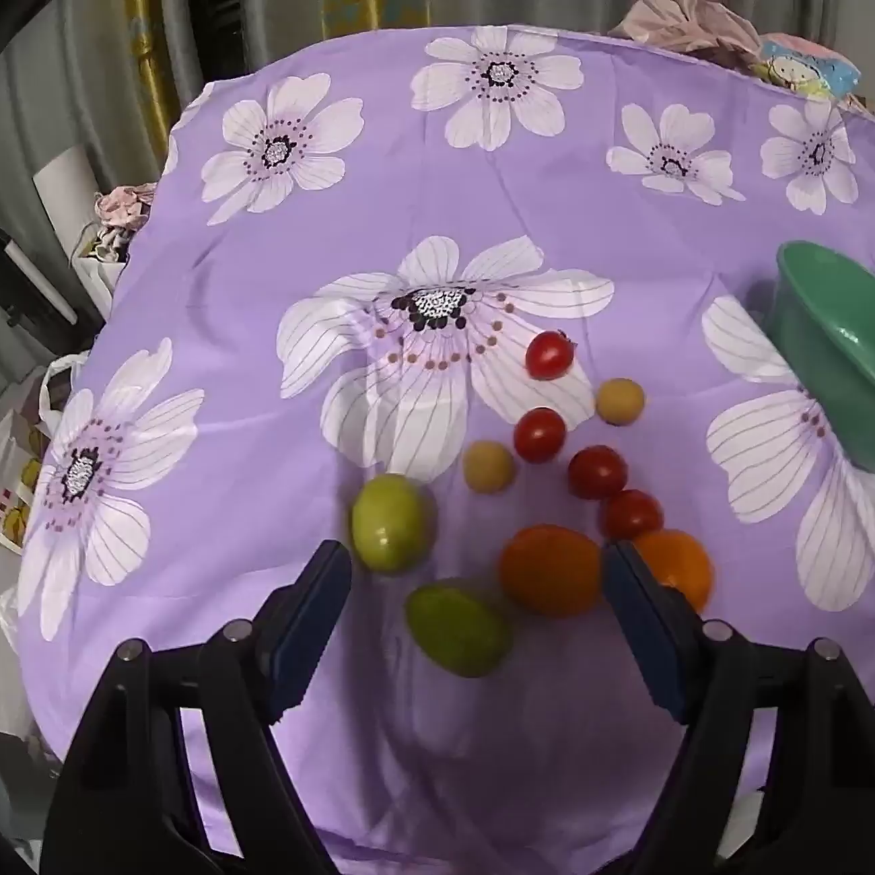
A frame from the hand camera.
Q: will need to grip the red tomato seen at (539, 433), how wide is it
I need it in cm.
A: I'd say 2.6 centimetres.
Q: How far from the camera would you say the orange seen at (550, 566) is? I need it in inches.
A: Depth: 5.9 inches.
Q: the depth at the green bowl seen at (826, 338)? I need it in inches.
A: Around 6.8 inches.
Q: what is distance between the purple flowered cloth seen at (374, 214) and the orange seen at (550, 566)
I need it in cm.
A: approx 39.4 centimetres
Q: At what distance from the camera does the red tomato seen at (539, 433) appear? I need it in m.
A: It's 0.207 metres away.
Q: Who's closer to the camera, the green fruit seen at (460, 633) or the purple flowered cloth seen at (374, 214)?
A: It's the green fruit.
